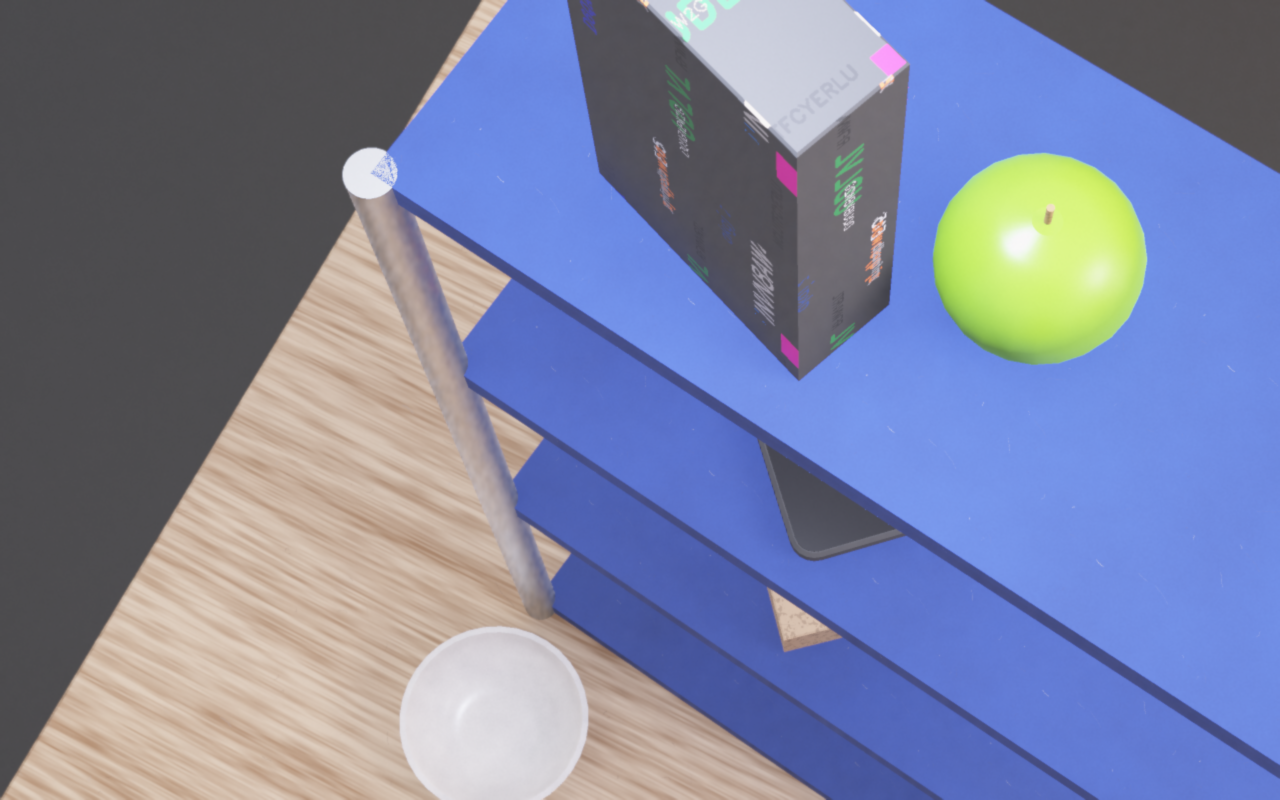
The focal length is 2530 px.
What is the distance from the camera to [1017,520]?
787mm

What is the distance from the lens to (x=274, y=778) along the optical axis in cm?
136.0

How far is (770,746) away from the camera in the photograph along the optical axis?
1334 millimetres

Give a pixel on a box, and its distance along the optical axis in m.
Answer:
[756,152], 0.670 m

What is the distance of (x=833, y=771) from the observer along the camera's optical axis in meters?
1.328

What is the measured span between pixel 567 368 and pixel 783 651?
0.712 feet

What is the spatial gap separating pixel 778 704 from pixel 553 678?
12.1cm

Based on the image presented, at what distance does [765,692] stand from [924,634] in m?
0.384

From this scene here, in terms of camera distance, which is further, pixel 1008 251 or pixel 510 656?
pixel 510 656

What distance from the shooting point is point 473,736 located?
135.7 centimetres

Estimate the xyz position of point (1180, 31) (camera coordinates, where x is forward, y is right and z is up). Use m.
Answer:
(2.211, 0.472, 0.322)

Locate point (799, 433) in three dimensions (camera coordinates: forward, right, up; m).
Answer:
(0.801, 0.050, -0.011)

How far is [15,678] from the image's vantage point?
208.7cm

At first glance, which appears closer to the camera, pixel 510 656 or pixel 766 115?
pixel 766 115

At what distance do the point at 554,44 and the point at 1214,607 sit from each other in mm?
284

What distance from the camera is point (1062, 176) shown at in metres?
0.763

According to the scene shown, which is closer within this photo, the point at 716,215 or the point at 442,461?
the point at 716,215

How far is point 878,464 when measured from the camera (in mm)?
796
